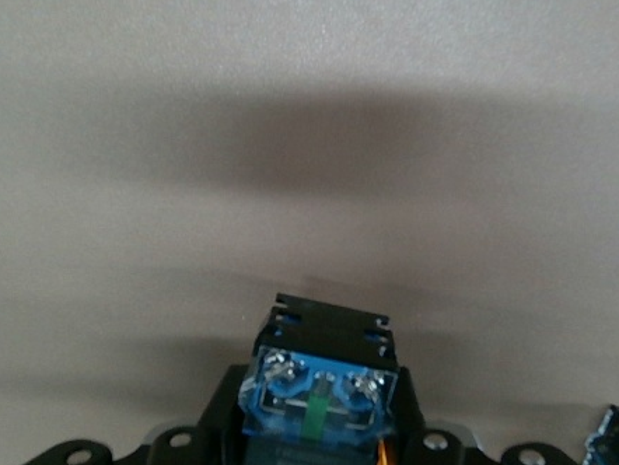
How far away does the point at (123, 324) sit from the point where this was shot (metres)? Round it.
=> 0.18
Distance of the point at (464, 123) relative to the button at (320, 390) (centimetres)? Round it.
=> 9
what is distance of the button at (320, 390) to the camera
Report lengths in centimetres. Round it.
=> 13
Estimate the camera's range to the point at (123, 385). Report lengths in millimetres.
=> 190
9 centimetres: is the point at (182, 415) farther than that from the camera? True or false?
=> True
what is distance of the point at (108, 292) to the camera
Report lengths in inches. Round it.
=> 7
